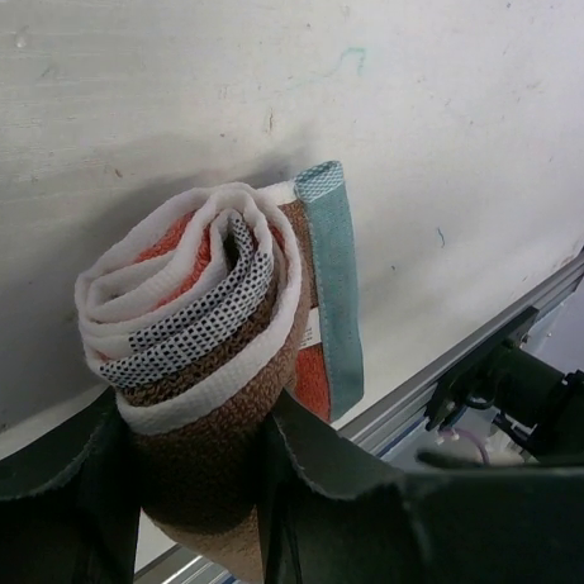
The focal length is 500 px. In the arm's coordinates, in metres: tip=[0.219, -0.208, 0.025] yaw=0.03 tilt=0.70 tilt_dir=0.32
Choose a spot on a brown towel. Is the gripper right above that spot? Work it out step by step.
Brown towel: at (196, 318)
Where the gripper would land: (168, 332)
Gap right in the image ≈ -0.015 m (as if seen from straight overhead; perspective puts the point's pixel right of the landing spot)
Gap up in the image ≈ 0.040 m
Image right, in the arm's axes = (cos(yaw), sin(yaw)) = (cos(0.03), sin(0.03)) = (1.000, 0.030)
Image up, in the arm's axes = (-sin(yaw), cos(yaw)) = (-0.030, 1.000)
Move = gap right × image right + gap up × image up = -0.015 × (1.000, 0.030) + 0.040 × (-0.030, 1.000) = (-0.016, 0.040) m
Target = tip + move = (0.219, -0.208) + (-0.016, 0.040) = (0.203, -0.168) m
Length of the move = √((-0.016)² + 0.040²) = 0.043 m
Lined up (within 0.02 m)? 0.043 ≥ 0.02, so no
